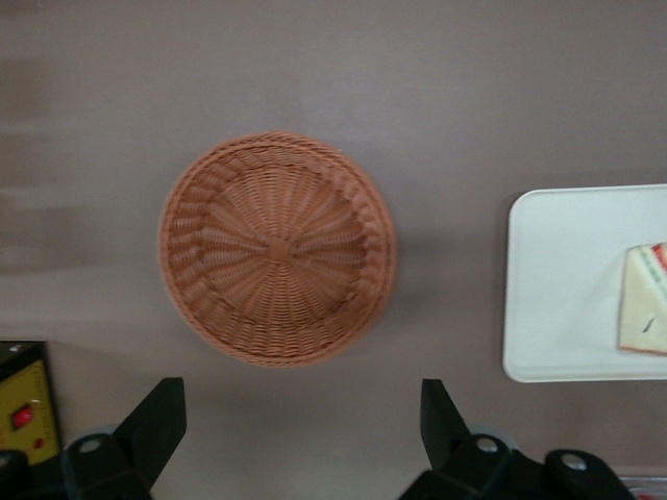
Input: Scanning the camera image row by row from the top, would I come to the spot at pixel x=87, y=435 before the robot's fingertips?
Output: no
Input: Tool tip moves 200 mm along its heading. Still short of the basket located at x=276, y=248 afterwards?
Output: yes
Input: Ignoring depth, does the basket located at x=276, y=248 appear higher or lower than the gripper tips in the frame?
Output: higher
